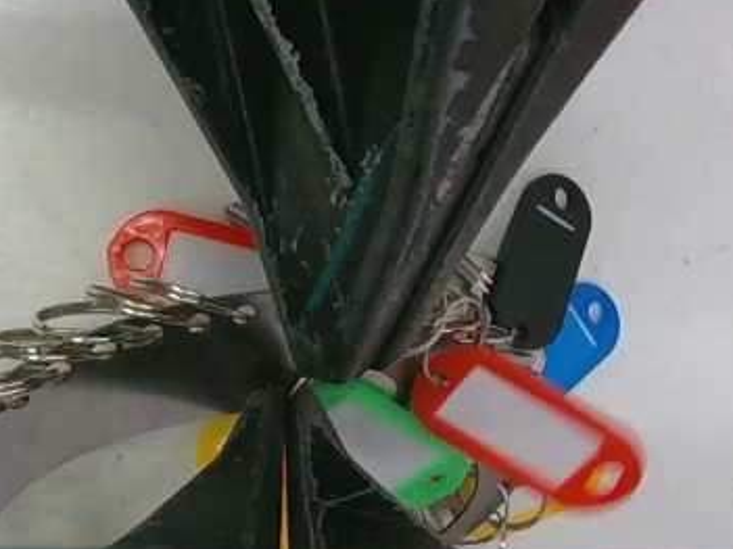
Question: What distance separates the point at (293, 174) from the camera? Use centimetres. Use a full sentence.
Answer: The distance between the lens and the point at (293, 174) is 10.9 centimetres.

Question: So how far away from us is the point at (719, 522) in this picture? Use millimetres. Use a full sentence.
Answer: The camera sees the point at (719, 522) at a depth of 252 millimetres.

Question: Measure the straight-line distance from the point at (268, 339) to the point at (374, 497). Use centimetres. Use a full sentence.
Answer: The segment joining the point at (268, 339) and the point at (374, 497) has a length of 7.9 centimetres.

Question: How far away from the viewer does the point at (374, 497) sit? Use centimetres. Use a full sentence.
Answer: In this image, the depth of the point at (374, 497) is roughly 9.3 centimetres.

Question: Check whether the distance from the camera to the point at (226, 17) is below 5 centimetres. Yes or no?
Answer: No

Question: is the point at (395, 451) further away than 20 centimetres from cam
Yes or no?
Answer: No

